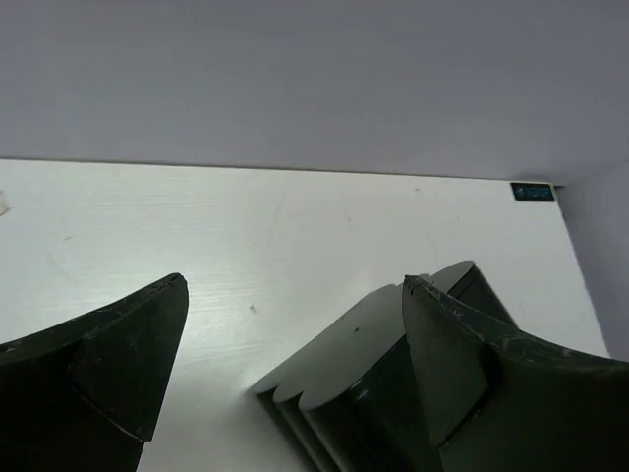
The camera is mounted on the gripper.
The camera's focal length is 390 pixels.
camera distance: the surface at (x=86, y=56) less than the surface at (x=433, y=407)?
nope
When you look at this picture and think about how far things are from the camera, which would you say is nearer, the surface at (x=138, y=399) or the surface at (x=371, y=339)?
the surface at (x=138, y=399)
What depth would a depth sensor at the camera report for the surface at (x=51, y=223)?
37.1cm
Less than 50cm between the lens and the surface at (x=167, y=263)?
yep
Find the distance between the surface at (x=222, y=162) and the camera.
45.2cm
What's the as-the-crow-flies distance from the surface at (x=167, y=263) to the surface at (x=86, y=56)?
20.3cm
